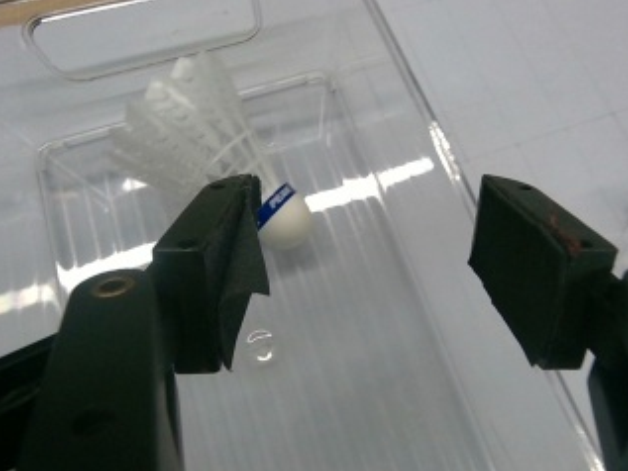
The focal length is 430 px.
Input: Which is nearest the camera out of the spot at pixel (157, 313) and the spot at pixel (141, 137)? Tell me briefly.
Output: The spot at pixel (157, 313) is the nearer one.
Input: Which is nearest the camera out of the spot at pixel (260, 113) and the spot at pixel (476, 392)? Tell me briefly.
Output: The spot at pixel (476, 392) is the nearer one.
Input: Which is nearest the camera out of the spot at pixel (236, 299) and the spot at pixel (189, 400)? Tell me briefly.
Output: The spot at pixel (236, 299) is the nearer one.
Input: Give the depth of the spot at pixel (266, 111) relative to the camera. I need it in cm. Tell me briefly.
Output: It's 22.3 centimeters away.
